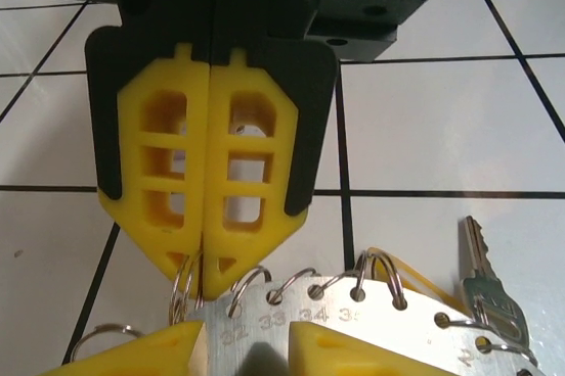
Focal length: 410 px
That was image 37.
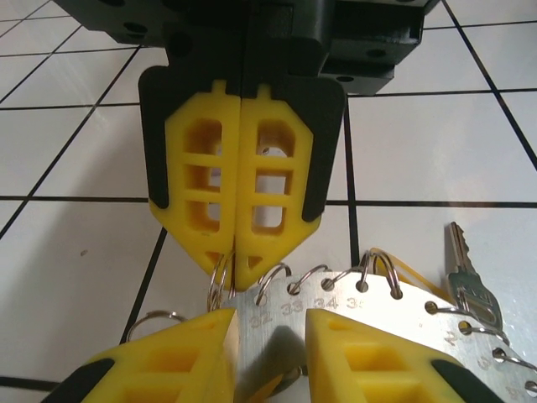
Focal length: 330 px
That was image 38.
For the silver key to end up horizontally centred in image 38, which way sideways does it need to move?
left
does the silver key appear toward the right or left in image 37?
right
